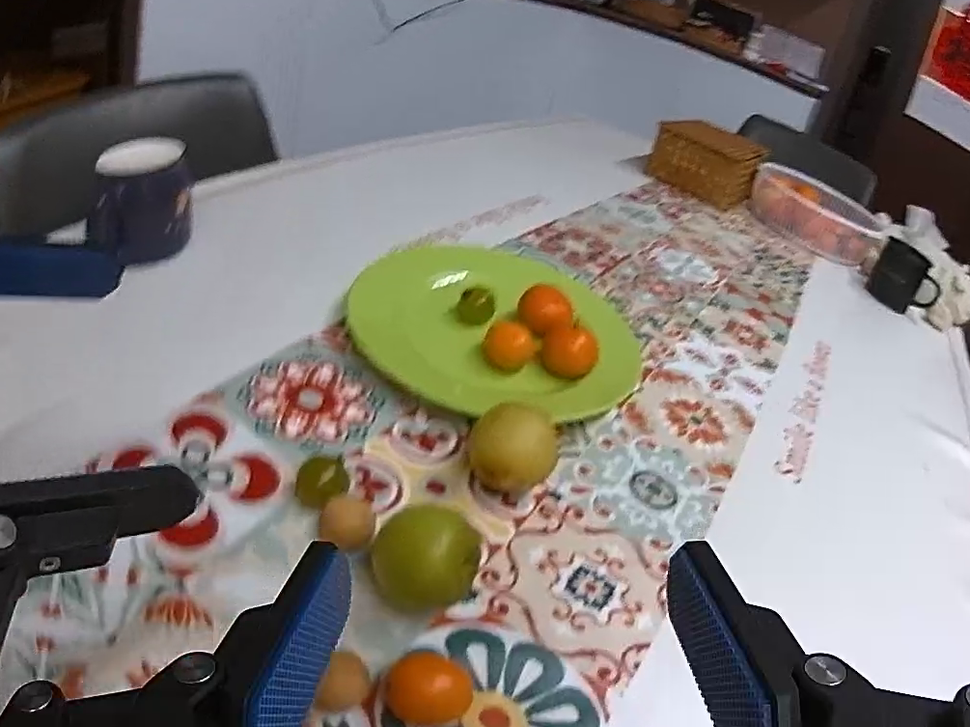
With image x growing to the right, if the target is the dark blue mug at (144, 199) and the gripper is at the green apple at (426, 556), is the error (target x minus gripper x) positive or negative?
negative

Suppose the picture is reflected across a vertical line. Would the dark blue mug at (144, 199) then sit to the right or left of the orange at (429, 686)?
right

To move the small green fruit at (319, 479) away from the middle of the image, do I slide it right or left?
left

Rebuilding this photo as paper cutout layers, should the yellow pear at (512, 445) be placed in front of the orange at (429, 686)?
no

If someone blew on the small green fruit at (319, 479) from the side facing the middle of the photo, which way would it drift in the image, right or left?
left

